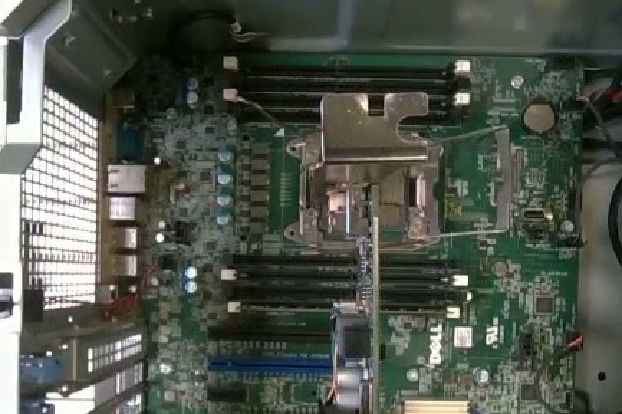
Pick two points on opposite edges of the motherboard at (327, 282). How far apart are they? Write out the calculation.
True size ≈ 28.3 cm
Edges: (145, 282), (577, 284)
Size in pixels = √((577 − 145)² + (284 − 282)²) = 432 px
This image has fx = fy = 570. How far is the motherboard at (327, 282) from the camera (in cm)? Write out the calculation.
Distance from the camera = focal length × true size ÷ size in pixels = 570 × 28.3 ÷ 432 = 37.3 cm
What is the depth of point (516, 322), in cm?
36.9
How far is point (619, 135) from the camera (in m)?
0.371
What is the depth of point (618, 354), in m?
0.380
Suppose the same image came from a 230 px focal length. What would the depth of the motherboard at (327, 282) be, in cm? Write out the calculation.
Distance from the camera = focal length × true size ÷ size in pixels = 230 × 28.3 ÷ 432 = 15.1 cm
